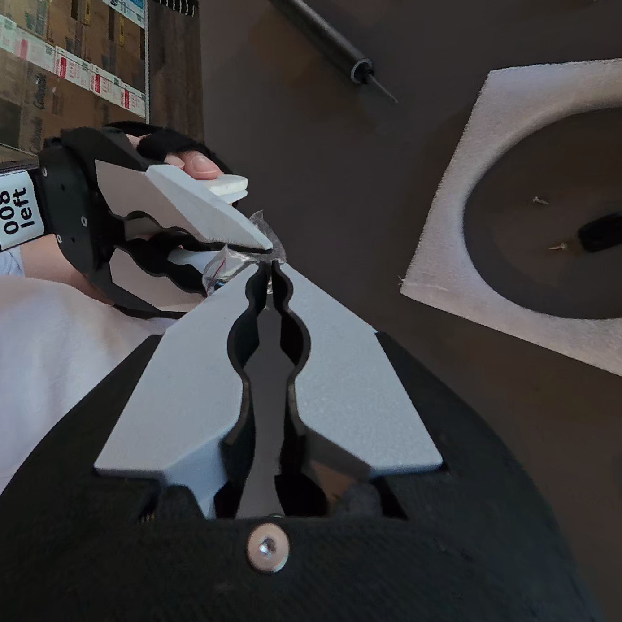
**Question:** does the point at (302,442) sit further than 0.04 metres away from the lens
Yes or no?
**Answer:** yes

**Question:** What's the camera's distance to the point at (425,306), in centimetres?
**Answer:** That's 20.1 centimetres.

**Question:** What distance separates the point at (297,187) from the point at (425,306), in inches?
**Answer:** ~5.2 inches

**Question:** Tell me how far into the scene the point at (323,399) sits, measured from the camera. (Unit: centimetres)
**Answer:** The point at (323,399) sits about 7.9 centimetres away.

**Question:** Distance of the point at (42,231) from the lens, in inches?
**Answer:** Close to 8.1 inches.

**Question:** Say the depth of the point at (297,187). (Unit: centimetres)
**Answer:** 26.6 centimetres, roughly.

